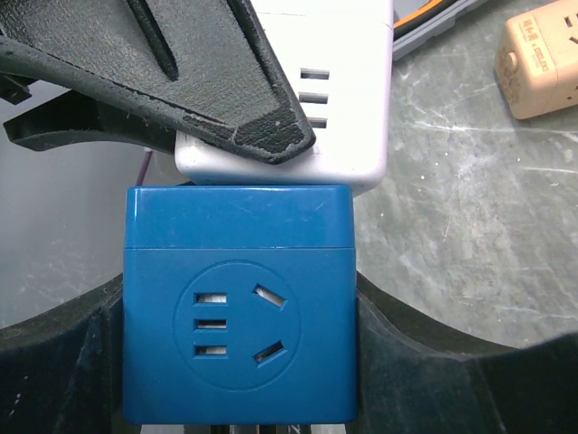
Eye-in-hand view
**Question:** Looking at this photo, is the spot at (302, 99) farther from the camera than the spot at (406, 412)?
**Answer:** Yes.

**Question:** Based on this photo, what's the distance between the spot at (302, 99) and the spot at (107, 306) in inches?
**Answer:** 2.8 in.

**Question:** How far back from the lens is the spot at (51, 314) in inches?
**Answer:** 3.4 in.

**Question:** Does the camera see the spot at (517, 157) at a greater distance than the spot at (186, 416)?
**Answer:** Yes.

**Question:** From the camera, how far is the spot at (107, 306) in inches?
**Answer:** 3.6 in.

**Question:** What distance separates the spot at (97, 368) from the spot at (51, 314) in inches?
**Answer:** 0.7 in.

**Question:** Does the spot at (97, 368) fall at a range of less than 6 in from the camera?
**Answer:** Yes.

